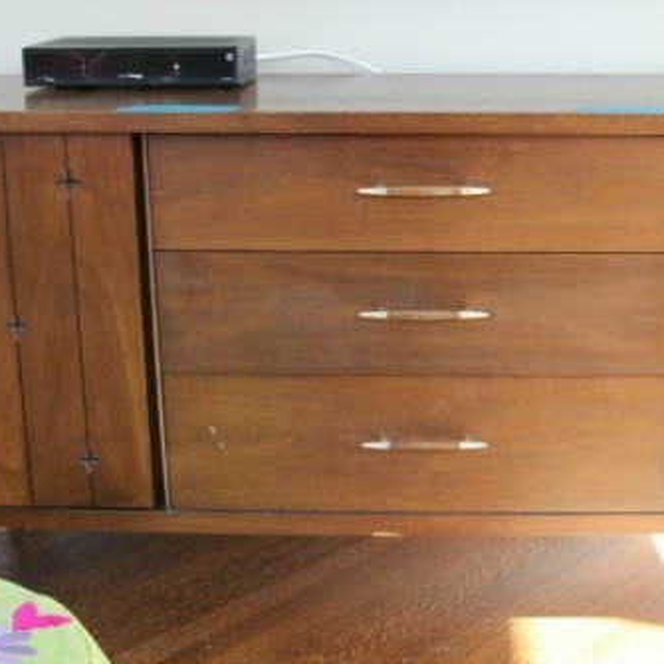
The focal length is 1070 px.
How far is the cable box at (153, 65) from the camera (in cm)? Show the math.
Edges: (21, 61), (257, 61)
Actual span ≈ 34.1 cm
Span in pixels = 257 − 21 = 236 px
Depth = focal length × actual span ÷ span in pixels = 1070 × 34.1 ÷ 236 = 154.6 cm
